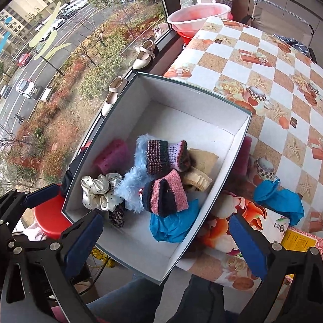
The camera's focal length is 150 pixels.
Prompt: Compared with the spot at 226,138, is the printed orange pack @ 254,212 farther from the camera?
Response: Nope

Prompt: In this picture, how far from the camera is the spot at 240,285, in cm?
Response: 21 cm

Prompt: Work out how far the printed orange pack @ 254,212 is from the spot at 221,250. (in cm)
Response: 8 cm

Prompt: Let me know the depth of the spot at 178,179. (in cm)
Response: 22 cm

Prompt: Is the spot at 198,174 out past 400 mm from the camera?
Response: Nope

